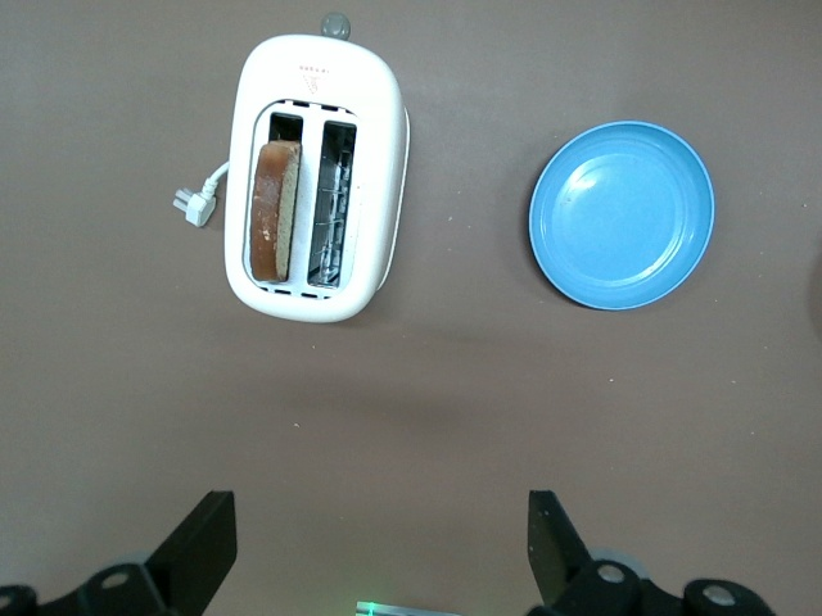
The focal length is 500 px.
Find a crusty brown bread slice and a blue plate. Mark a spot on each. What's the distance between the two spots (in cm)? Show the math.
Crusty brown bread slice: at (278, 166), depth ≈ 33.9 cm
Blue plate: at (620, 223), depth ≈ 54.4 cm
Difference across the image ≈ 31.9 cm
Depth difference = 54.4 − 33.9 = 20.5 cm
Straight-line distance = √(difference across the image² + depth difference²) = √(31.9² + 20.5²) = 37.9 cm
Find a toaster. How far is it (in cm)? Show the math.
Pixel: (321, 93)
Edges: (303, 319), (329, 37)
Span in the image = √((329 − 303)² + (319 − 37)²) = 283 px
Actual span ≈ 21.7 cm
Distance = focal length × actual span ÷ span in the image = 500 × 21.7 ÷ 283 = 38.3 cm
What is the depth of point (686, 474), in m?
0.613
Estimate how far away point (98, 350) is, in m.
0.582
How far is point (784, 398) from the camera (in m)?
0.593
